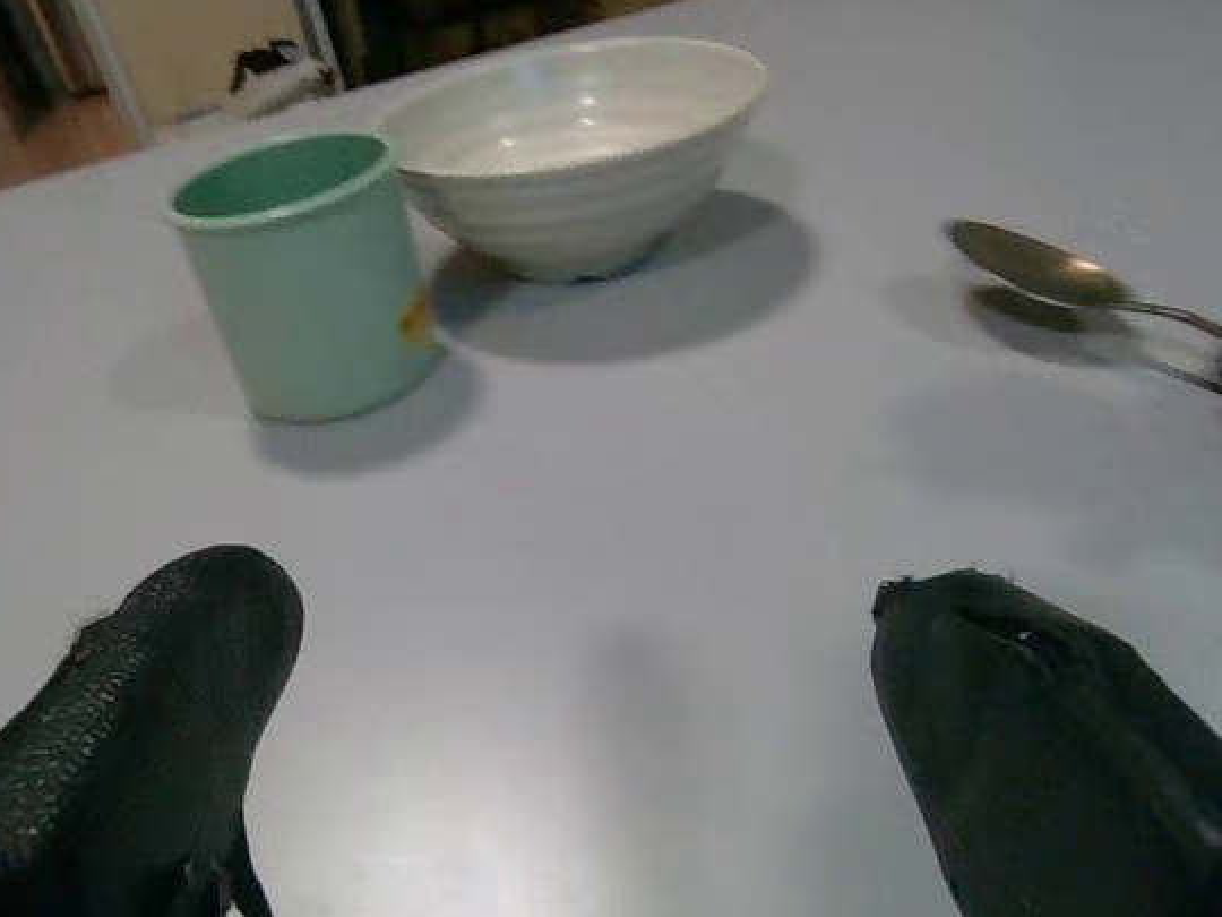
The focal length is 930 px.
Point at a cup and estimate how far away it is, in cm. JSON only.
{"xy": [304, 272], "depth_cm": 28.4}
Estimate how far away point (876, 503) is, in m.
0.26
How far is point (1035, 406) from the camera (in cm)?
27.5
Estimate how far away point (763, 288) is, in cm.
35.6
